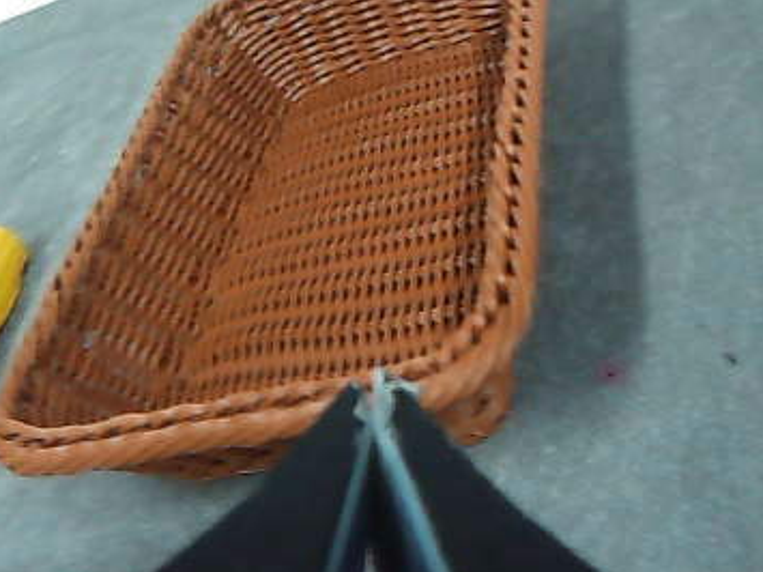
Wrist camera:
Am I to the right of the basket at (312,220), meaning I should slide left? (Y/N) Y
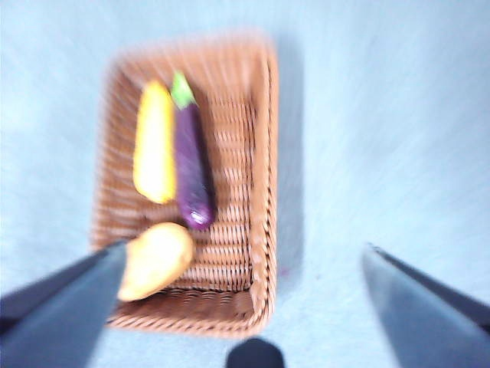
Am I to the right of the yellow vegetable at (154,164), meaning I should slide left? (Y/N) Y
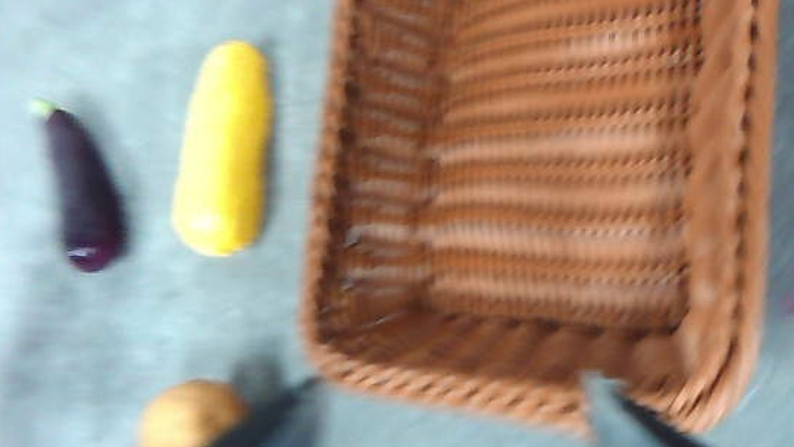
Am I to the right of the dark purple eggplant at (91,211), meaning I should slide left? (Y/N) Y
